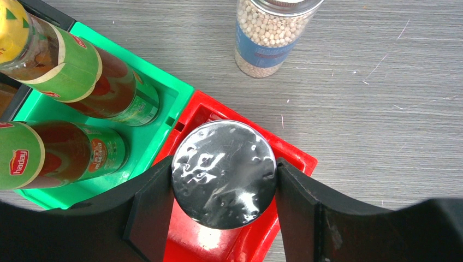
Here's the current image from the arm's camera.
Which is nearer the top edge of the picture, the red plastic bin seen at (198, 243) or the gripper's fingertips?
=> the gripper's fingertips
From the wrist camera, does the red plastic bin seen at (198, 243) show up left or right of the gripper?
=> left
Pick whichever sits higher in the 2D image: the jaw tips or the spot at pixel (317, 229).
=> the jaw tips
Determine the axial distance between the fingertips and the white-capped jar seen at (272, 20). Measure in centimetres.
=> around 7.1 cm
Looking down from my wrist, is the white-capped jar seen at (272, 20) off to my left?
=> no
